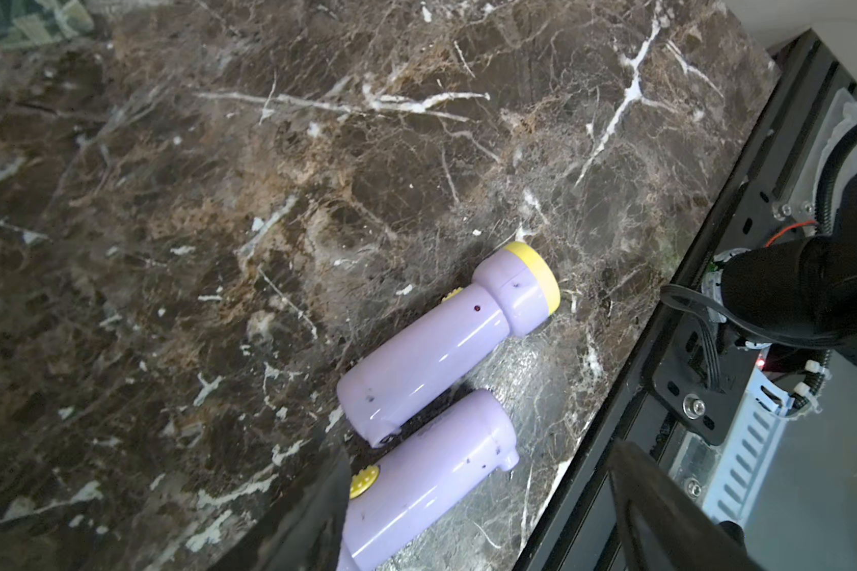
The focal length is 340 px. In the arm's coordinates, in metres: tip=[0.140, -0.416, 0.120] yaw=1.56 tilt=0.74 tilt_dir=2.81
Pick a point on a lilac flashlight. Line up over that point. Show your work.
Lilac flashlight: at (509, 298)
Going straight down, the gripper lands at: (431, 412)
Error right in the picture ≈ 0.034 m
Error up in the picture ≈ 0.054 m
Picture right, in the arm's axes = (cos(yaw), sin(yaw)) = (cos(1.56), sin(1.56)) = (0.011, 1.000)
Picture up, in the arm's axes = (-sin(yaw), cos(yaw)) = (-1.000, 0.011)
Move = error right × picture right + error up × picture up = 0.034 × (0.011, 1.000) + 0.054 × (-1.000, 0.011) = (-0.054, 0.035) m
Target = tip + move = (0.140, -0.416) + (-0.054, 0.035) = (0.086, -0.381) m
Distance to move = √((-0.054)² + 0.035²) = 0.064 m
Lined up already (within 0.02 m)? 0.064 ≥ 0.02, so no
